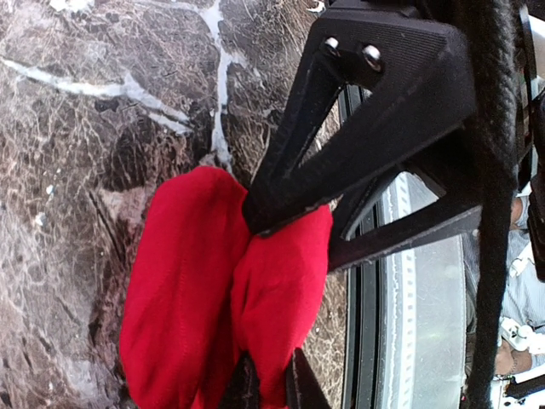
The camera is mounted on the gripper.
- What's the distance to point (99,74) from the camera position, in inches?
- Roughly 3 inches from the viewpoint.
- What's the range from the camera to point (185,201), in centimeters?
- 9 centimeters, roughly.
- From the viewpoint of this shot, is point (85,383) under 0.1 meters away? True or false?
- true
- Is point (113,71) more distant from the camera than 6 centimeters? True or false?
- true
